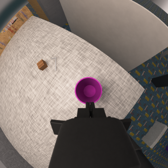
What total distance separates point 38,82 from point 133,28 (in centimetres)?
65.0

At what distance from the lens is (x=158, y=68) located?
1123 mm

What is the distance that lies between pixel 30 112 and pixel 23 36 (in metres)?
0.512

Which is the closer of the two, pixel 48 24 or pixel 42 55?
pixel 42 55

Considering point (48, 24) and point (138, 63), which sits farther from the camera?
point (138, 63)

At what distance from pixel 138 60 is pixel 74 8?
77.8 centimetres

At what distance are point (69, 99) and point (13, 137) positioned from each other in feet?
1.828

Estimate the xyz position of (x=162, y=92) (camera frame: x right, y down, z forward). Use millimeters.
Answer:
(1508, 164, 1071)

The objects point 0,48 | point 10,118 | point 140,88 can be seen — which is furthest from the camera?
point 0,48

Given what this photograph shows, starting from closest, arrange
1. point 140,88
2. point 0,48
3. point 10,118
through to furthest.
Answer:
point 140,88
point 10,118
point 0,48

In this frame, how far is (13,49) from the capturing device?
16.51 inches

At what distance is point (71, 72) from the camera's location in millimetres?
350

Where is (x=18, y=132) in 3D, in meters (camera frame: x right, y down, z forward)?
(-0.422, 0.314, 0.352)

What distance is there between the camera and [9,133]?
0.361 meters

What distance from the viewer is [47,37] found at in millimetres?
387

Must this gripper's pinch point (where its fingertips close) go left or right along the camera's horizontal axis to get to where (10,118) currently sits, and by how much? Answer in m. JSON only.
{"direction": "left", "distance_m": 0.504}

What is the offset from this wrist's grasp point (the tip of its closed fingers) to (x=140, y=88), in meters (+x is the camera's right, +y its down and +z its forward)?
(0.244, -0.020, 0.175)

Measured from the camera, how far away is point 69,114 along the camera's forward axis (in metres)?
0.333

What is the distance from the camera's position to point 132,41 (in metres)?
0.498

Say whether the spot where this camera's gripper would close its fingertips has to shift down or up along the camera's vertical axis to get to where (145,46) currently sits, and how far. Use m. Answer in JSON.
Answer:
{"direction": "up", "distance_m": 0.305}

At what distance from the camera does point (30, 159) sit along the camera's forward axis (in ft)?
1.069

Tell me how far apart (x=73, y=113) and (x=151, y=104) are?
57.40 inches

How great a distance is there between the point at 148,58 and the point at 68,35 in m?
0.608

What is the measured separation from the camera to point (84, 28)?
2.614 ft

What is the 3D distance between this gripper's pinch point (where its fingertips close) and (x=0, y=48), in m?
0.846

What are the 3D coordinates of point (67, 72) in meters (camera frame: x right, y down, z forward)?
(-0.071, -0.049, 0.352)

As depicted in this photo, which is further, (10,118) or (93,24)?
(93,24)
